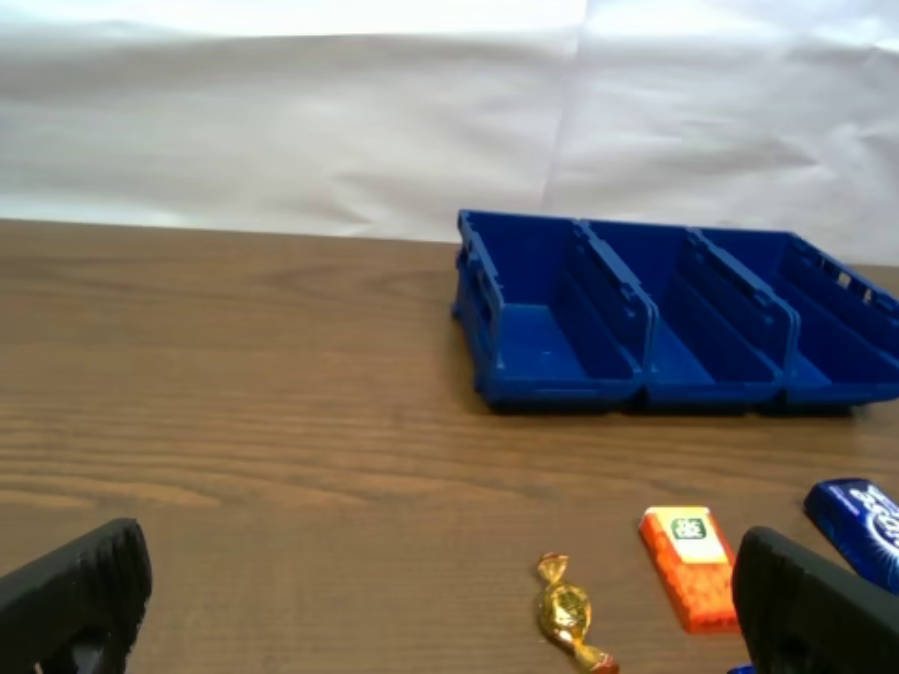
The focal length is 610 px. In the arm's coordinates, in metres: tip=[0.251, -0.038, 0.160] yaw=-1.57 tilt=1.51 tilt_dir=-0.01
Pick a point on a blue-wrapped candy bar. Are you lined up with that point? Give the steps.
Blue-wrapped candy bar: at (881, 542)
Spot straight below the gripper: below the image
Offset right in the image: about 0.236 m
Offset up in the image: about 0.160 m
Image right, in the arm's axes = (cos(yaw), sin(yaw)) = (cos(-1.57), sin(-1.57)) = (0.001, -1.000)
Image up, in the arm's axes = (-sin(yaw), cos(yaw)) = (1.000, 0.001)
Move = offset right * image right + offset up * image up = 0.236 * (0.001, -1.000) + 0.160 * (1.000, 0.001) = (0.160, -0.236) m
New position = tip + move = (0.251, -0.038) + (0.160, -0.236) = (0.411, -0.274) m
Distance to move = sqrt(0.160^2 + (-0.236)^2) = 0.285 m
Lined up (within 0.02 m)? 0.285 >= 0.02, so no
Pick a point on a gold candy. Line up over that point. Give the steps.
Gold candy: at (564, 607)
Spot straight below the gripper: below the image
Offset right in the image: about 0.072 m
Offset up in the image: about 0.112 m
Image right, in the arm's axes = (cos(yaw), sin(yaw)) = (cos(-1.57), sin(-1.57)) = (0.001, -1.000)
Image up, in the arm's axes = (-sin(yaw), cos(yaw)) = (1.000, 0.001)
Move = offset right * image right + offset up * image up = 0.072 * (0.001, -1.000) + 0.112 * (1.000, 0.001) = (0.112, -0.072) m
New position = tip + move = (0.251, -0.038) + (0.112, -0.072) = (0.363, -0.110) m
Distance to move = sqrt(0.112^2 + (-0.072)^2) = 0.133 m
Already lined up (within 0.02 m)? 0.133 >= 0.02, so no
